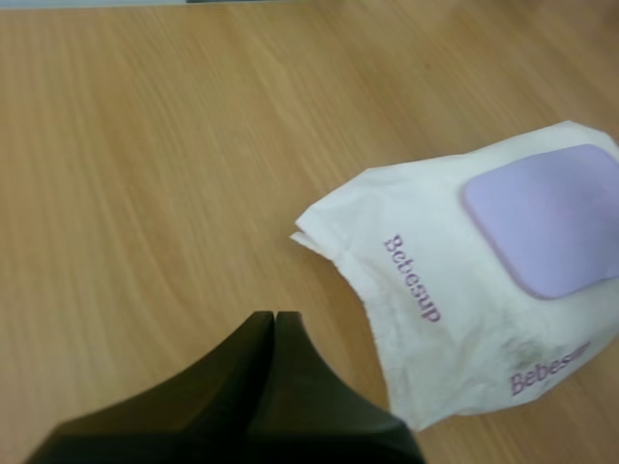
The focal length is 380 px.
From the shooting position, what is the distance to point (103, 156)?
229mm

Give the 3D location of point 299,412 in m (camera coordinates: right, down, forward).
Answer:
(-0.003, 0.030, 0.063)

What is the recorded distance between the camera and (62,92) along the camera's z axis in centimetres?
24.5

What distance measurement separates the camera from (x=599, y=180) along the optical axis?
0.662 ft

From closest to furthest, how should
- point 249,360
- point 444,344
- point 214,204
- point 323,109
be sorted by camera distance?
point 249,360, point 444,344, point 214,204, point 323,109

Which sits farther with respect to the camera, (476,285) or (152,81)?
(152,81)

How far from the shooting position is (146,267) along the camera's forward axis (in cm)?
20.2

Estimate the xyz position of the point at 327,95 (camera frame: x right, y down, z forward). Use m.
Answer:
(0.009, -0.108, 0.298)

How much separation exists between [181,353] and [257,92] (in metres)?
0.19

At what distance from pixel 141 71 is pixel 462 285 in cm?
25.7

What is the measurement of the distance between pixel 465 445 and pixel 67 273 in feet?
0.74

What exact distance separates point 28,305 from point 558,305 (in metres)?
0.25

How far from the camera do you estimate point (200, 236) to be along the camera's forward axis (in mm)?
218

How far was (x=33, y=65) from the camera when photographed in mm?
251

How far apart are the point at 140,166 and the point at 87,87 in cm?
7.6

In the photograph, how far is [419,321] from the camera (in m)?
0.17

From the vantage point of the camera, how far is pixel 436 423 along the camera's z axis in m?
0.20

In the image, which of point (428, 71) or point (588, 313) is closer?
point (588, 313)

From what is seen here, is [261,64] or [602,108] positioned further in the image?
[602,108]

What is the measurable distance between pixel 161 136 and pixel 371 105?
0.16m

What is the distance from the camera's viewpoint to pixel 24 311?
0.18 m

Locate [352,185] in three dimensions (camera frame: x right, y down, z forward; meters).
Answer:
(0.019, -0.024, 0.194)

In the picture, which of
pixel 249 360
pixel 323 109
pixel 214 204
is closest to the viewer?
pixel 249 360
